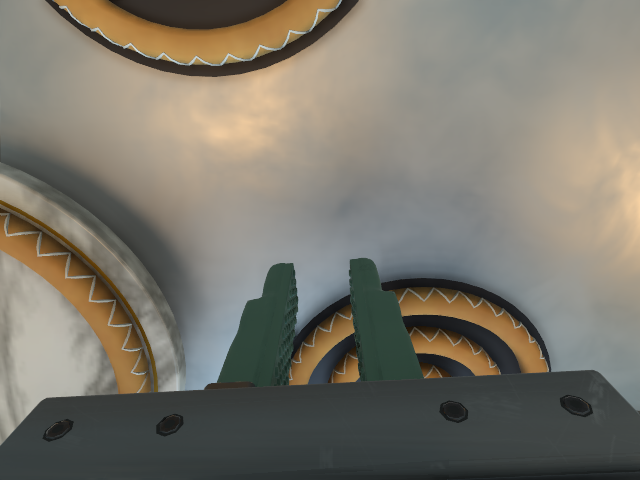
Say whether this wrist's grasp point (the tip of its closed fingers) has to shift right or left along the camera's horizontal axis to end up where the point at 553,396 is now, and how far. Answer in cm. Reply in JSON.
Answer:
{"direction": "right", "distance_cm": 4.0}

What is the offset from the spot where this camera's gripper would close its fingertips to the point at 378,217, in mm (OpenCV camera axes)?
(36, -32, 78)

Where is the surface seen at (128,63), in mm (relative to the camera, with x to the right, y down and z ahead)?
(-107, -98, 210)

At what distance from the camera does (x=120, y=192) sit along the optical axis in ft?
0.781

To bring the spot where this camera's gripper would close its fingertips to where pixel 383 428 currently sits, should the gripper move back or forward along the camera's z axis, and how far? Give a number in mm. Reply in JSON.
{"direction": "back", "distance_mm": 99}

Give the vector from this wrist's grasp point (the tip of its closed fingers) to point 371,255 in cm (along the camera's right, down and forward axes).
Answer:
(3.3, -0.7, 8.8)

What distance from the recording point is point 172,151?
22.8 centimetres

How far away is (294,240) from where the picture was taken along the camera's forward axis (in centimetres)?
24.8

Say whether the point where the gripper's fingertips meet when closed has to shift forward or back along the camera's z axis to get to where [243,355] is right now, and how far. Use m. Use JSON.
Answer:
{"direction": "back", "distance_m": 0.059}

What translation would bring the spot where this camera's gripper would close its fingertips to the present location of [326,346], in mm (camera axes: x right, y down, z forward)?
(3, 55, 95)

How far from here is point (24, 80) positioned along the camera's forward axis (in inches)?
8.44

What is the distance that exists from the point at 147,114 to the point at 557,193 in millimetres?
252

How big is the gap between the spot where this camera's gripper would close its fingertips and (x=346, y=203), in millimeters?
87

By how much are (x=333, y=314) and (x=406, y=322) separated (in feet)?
0.172

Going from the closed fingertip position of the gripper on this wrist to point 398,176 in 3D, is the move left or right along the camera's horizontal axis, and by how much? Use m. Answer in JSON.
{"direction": "right", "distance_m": 0.047}

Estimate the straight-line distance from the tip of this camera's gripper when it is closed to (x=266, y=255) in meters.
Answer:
0.098

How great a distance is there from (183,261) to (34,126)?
11.7 centimetres

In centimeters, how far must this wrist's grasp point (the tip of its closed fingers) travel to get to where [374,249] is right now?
9.4

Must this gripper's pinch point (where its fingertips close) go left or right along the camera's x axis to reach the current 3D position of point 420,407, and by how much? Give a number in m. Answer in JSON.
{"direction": "right", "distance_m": 0.016}

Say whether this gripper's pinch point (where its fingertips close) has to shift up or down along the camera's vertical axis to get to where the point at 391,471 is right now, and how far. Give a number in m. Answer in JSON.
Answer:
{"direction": "down", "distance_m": 0.017}
